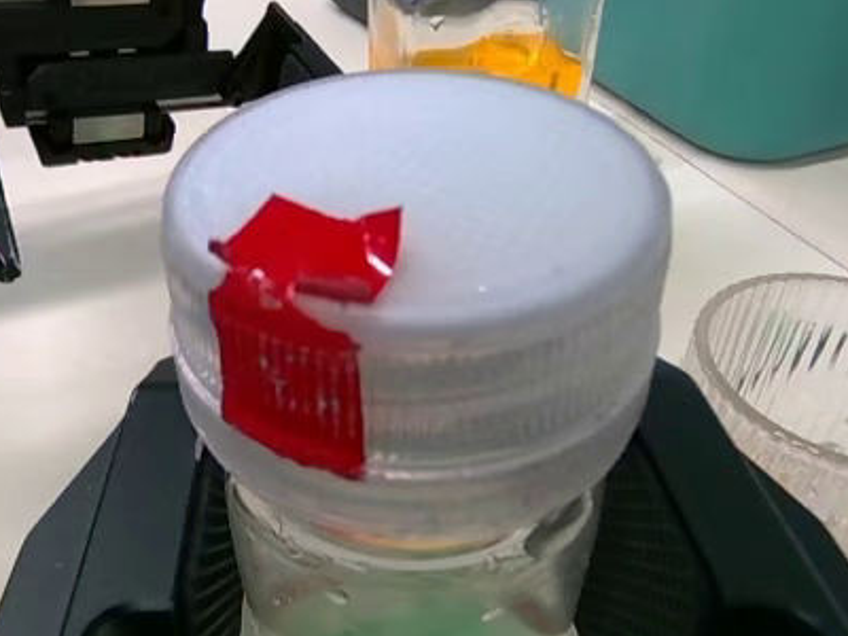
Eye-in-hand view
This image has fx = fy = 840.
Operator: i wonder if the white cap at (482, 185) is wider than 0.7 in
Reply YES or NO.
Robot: YES.
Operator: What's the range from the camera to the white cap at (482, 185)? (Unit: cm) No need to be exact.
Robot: Estimated at 6 cm.
